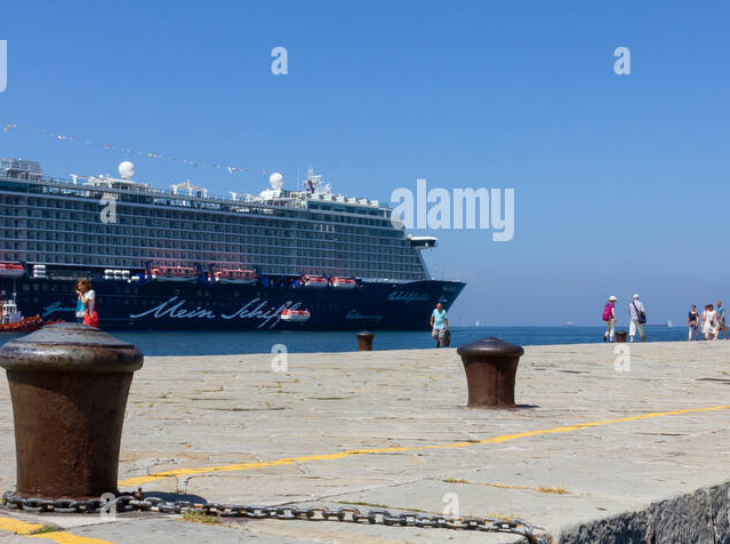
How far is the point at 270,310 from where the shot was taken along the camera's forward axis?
7357 centimetres

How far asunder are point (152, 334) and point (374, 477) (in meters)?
65.0

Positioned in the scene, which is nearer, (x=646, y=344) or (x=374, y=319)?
(x=646, y=344)

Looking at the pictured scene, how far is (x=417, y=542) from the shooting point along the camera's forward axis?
118 inches

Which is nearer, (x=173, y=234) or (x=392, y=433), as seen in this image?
(x=392, y=433)

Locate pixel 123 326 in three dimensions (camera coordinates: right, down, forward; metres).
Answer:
(-16.19, 3.67, 67.95)

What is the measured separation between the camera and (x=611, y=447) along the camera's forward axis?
5.61 meters

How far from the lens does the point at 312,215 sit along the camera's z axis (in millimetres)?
77585

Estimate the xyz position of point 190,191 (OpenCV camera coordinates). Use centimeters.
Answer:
(-1271, -591, 7315)

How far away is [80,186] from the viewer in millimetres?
69685

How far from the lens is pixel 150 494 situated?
159 inches

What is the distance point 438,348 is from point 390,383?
445 inches

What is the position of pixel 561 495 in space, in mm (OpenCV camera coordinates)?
(793, 902, 3897)

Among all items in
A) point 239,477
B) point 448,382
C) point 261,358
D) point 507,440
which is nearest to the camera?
point 239,477

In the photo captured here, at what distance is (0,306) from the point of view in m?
61.0

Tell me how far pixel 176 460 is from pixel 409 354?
13.5 m

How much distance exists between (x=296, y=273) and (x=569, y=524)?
240 feet

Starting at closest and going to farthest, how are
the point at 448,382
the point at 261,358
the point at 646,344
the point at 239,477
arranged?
the point at 239,477 → the point at 448,382 → the point at 261,358 → the point at 646,344

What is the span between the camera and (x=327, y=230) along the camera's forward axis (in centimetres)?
7837

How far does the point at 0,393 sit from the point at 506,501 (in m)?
7.41

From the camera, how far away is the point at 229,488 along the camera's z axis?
4311mm

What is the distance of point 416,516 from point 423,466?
1.54 m

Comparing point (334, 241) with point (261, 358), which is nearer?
point (261, 358)
